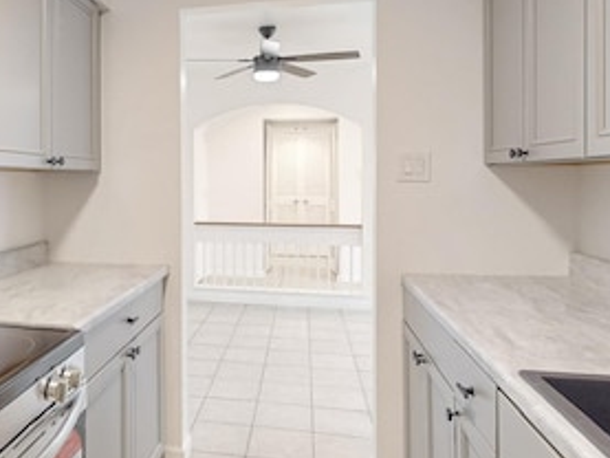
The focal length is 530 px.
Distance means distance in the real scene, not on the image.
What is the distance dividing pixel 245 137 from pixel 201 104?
200 centimetres

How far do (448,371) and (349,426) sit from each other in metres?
1.44

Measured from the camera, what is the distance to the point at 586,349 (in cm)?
139

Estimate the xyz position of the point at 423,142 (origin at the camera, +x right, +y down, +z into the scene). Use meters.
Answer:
(0.47, -0.38, 2.27)

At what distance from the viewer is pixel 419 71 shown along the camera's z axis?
2.24m

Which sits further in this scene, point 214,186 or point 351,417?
point 214,186

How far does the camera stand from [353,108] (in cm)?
581

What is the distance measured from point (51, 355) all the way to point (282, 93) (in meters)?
4.81

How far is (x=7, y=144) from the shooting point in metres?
1.56

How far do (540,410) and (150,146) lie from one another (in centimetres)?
185

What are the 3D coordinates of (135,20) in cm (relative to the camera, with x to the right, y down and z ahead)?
(-80, -97, 226)

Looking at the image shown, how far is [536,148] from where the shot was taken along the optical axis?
71.9 inches

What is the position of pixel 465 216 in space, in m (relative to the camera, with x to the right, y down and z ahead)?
(0.63, -0.07, 2.30)

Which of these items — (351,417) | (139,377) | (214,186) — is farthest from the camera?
(214,186)

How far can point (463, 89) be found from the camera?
2.25 meters

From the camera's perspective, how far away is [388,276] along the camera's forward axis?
231cm

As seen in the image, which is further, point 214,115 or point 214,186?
point 214,186

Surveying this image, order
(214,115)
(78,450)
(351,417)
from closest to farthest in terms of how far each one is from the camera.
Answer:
(78,450) → (351,417) → (214,115)

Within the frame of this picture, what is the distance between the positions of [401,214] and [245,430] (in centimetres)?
140

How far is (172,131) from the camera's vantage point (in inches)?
90.7

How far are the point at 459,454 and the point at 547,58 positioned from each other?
120 cm

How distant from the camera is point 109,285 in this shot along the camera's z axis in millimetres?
1943

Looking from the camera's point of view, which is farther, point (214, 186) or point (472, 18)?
point (214, 186)
